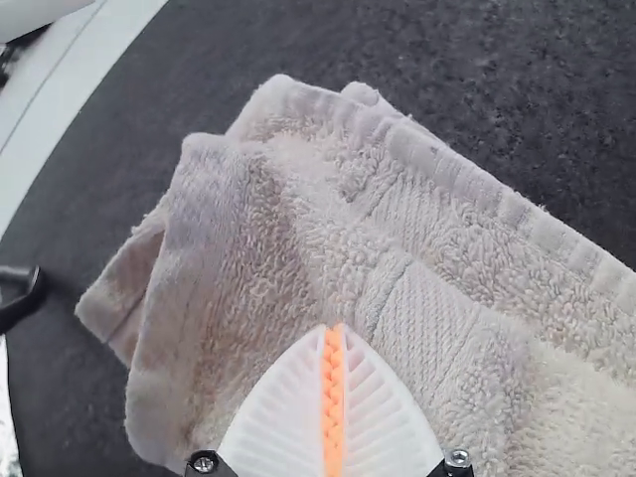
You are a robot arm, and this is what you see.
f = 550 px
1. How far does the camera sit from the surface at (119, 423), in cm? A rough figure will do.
I'd say 22 cm.
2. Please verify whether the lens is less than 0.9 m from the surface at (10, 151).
Yes
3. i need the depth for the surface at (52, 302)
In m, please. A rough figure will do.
Around 0.30 m.
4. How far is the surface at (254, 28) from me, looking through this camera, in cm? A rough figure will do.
The depth is 28 cm.
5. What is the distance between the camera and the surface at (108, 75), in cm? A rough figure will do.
About 38 cm from the camera.
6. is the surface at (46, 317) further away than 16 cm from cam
Yes
